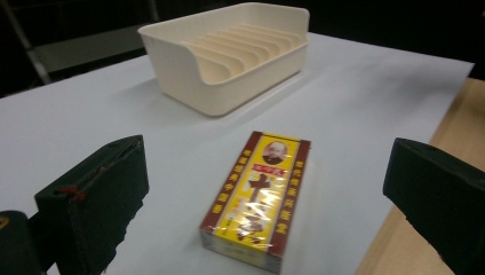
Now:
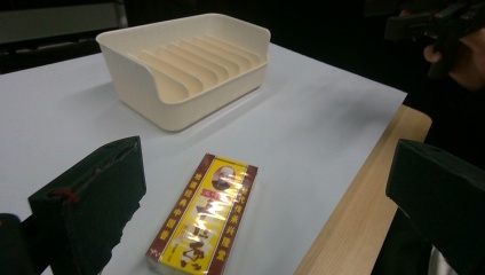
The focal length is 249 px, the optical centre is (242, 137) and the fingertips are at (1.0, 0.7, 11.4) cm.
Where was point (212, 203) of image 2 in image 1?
[265, 177]
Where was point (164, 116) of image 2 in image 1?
[206, 99]
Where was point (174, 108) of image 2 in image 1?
[216, 89]
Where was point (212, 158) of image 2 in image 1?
[260, 135]
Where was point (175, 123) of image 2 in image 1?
[218, 106]
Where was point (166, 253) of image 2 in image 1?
[221, 227]
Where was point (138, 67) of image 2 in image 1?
[180, 48]
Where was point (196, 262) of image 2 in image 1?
[254, 236]
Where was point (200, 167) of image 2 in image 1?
[248, 144]
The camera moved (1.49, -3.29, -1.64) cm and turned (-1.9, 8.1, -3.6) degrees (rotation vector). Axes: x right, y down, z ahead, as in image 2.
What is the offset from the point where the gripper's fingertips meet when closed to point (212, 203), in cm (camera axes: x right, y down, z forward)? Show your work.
In image 1: (265, 177)
Lens distortion: small
With the camera's turn undone = (265, 177) rotated by (1.9, -8.1, 3.6) degrees = (227, 169)
Disparity in y = 169 - 203 = -34 px
Pixels from centre = 169 - 137 = 32 px
Depth = (focal length · move down - pixels from centre · move ahead) / disparity = (249 · (-3.29) - 32 · (-1.64)) / (-34) = (-819.21 - (-52.48)) / (-34) = -766.73 / (-34) = 22.6 cm
Right of the camera = (x - centre x) · depth / focal length = (212 - 242) · 22.6 / 249 = -2.7 cm
Down from the camera = (y - centre y) · depth / focal length = (203 - 137) · 22.6 / 249 = 6.0 cm
Offset = (right, down, depth) - fingertips = (-2.7, 6.0, 22.6) - (1.0, 0.7, 11.4) = (-3.7, 5.3, 11.2) cm
Would closing now pinch that exact spot? no
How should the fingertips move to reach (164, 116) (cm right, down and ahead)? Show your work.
In image 1: (206, 99)
Lens distortion: small
With the camera's turn undone = (206, 99) rotated by (1.9, -8.1, 3.6) degrees = (172, 86)
Disparity in y = 86 - 116 = -30 px
Pixels from centre = 86 - 137 = -51 px
Depth = (focal length · move down - pixels from centre · move ahead) / disparity = (249 · (-3.29) - (-51) · (-1.64)) / (-30) = (-819.21 - 83.64) / (-30) = -902.85 / (-30) = 30.1 cm
Right of the camera = (x - centre x) · depth / focal length = (164 - 242) · 30.1 / 249 = -9.4 cm
Down from the camera = (y - centre y) · depth / focal length = (116 - 137) · 30.1 / 249 = -2.5 cm
Offset = (right, down, depth) - fingertips = (-9.4, -2.5, 30.1) - (1.0, 0.7, 11.4) = (-10.4, -3.2, 18.7) cm
Would closing now pinch that exact spot? no
